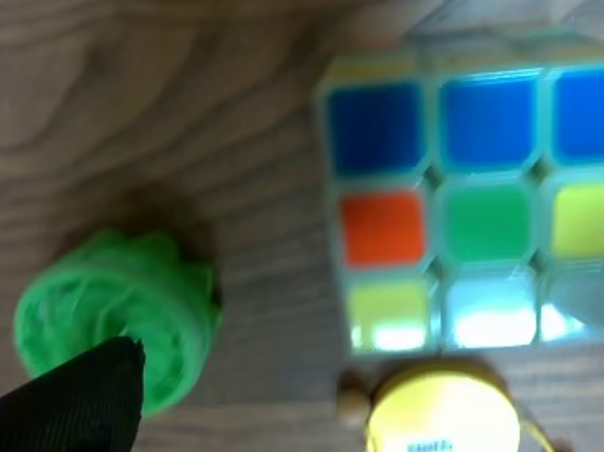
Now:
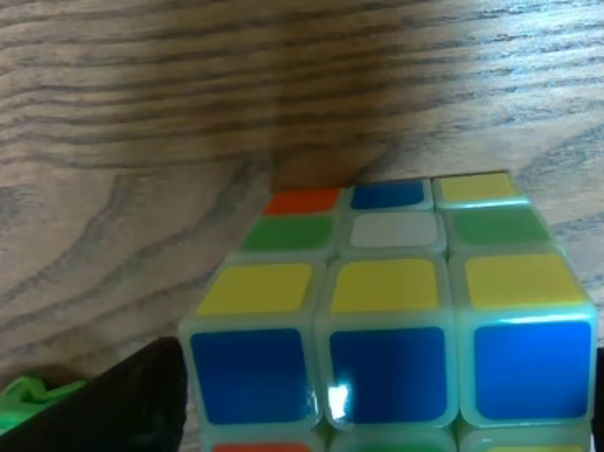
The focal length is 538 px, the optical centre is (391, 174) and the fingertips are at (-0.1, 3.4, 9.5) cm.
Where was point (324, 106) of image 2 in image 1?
out of view
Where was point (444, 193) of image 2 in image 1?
[499, 32]
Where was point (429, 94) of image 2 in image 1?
out of view
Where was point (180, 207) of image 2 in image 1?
[253, 61]
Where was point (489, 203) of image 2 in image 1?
[540, 32]
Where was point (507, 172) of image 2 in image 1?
[547, 22]
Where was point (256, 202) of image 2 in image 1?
[326, 51]
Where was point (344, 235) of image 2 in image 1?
[424, 50]
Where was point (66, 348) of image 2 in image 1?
[146, 202]
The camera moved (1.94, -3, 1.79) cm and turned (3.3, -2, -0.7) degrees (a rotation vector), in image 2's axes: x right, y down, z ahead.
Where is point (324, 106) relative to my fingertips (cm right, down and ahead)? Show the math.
In image 1: out of view, so can't triangulate
Estimated depth ~ 11.9 cm
Right of the camera = (x - centre x) * depth / focal length = (324 - 391) * 11.9 / 538 = -1.5 cm
Down from the camera = (y - centre y) * depth / focal length = (106 - 174) * 11.9 / 538 = -1.5 cm
From the fingertips = (right, down, depth) - fingertips = (-1.5, -1.5, 11.9) - (-0.1, 3.4, 9.5) = (-1.4, -4.9, 2.4) cm
Between the fingers? no
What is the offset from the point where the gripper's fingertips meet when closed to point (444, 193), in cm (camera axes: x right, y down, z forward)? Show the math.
In image 1: (499, 32)
Lens distortion: small
With the camera's turn undone = (499, 32) rotated by (-3.3, 2, 0.7) degrees = (519, 65)
Shift in y = 65 - 193 = -128 px
Pixels from centre = 65 - 174 = -109 px
Depth = (focal length * move down - pixels from centre * move ahead) / shift = (538 * (-3) - (-109) * 1.79) / (-128) = (-1614 - (-195.11)) / (-128) = -1418.89 / (-128) = 11.1 cm
Right of the camera = (x - centre x) * depth / focal length = (444 - 391) * 11.1 / 538 = 1.1 cm
Down from the camera = (y - centre y) * depth / focal length = (193 - 174) * 11.1 / 538 = 0.4 cm
From the fingertips = (right, down, depth) - fingertips = (1.1, 0.4, 11.1) - (-0.1, 3.4, 9.5) = (1.2, -3.0, 1.6) cm
Between the fingers? no
